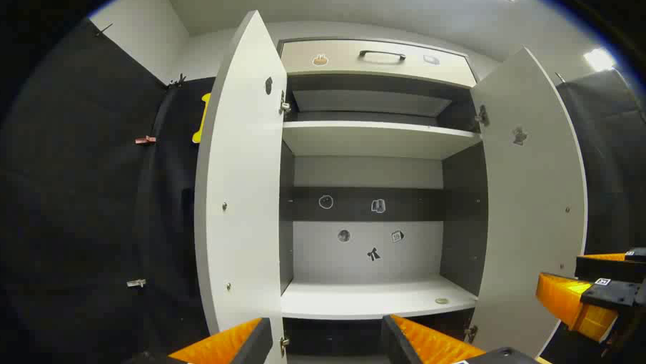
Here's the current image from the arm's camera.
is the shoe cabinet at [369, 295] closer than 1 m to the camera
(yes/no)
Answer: yes
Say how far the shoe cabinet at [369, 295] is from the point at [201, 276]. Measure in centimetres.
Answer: My estimate is 45.3 cm.
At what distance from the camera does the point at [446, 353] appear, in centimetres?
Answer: The point at [446, 353] sits about 6.6 cm away.
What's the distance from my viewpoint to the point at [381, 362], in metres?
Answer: 0.377 m from the camera.
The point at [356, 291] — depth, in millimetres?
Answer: Approximately 528 mm.
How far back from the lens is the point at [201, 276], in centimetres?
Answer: Depth: 17.9 cm.
